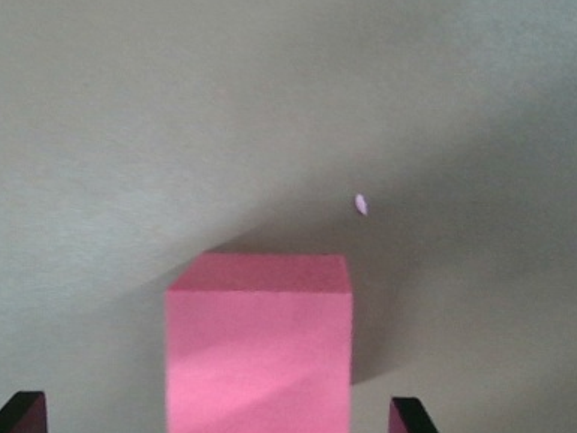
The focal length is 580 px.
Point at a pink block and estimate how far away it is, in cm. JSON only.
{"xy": [258, 324], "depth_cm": 18.7}
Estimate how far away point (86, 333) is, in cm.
25.6
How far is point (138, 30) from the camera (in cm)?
23.8
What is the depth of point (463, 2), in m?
0.23
